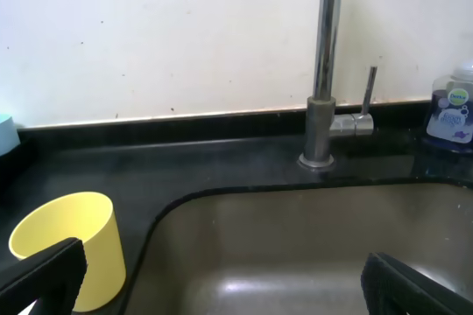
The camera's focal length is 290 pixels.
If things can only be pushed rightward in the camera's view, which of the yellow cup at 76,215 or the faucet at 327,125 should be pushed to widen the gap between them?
The faucet

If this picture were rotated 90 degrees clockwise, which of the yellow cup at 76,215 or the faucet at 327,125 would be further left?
The yellow cup

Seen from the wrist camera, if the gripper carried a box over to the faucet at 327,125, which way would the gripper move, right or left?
Right

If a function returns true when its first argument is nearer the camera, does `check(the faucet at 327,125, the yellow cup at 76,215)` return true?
No

